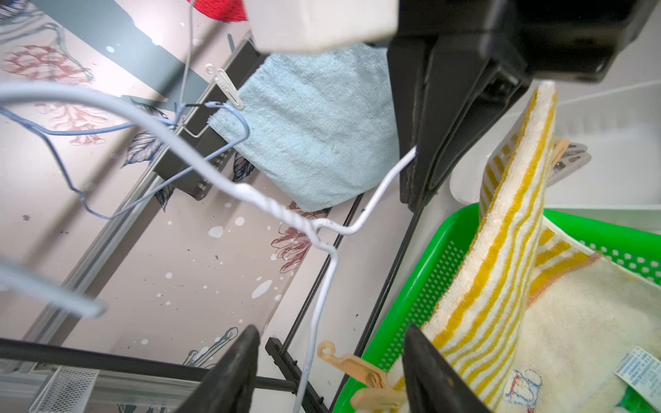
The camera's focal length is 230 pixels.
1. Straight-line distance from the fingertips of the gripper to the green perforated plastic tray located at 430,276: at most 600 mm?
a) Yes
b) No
a)
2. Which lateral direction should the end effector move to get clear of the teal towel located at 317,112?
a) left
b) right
b)
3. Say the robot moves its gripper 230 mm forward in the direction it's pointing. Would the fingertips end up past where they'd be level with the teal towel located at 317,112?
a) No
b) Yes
a)
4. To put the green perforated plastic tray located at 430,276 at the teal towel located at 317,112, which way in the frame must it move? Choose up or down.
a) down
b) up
b)
